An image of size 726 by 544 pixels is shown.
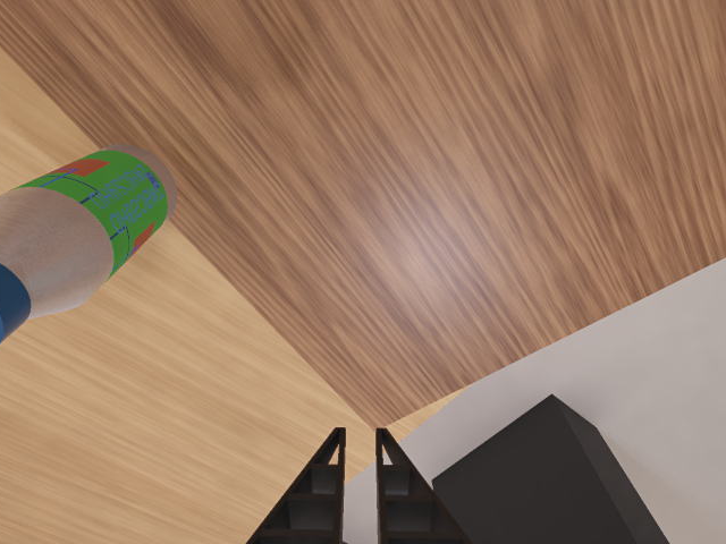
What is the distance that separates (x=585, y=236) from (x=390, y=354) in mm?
142

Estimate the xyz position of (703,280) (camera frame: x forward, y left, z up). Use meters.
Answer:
(1.140, -0.879, -0.022)

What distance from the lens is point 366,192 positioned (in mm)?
243

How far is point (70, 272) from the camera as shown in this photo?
0.15m

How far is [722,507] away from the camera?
1.60m

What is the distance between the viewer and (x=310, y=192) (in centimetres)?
24.2

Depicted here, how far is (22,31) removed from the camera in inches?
7.92

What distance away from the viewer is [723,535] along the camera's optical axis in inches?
66.30

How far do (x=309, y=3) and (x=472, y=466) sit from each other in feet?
4.74

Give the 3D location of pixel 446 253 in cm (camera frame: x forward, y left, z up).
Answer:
(26.2, -5.0, 1.1)

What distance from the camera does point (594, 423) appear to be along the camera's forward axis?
1380mm

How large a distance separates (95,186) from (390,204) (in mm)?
144

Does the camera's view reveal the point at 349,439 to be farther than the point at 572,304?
Yes

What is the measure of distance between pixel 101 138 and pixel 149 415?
0.20 m

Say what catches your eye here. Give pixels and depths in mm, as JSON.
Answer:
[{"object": "bottle", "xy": [38, 249], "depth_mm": 145}]

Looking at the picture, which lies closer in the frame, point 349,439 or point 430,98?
point 430,98

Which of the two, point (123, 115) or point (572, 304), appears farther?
point (572, 304)

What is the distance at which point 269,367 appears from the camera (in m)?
0.30
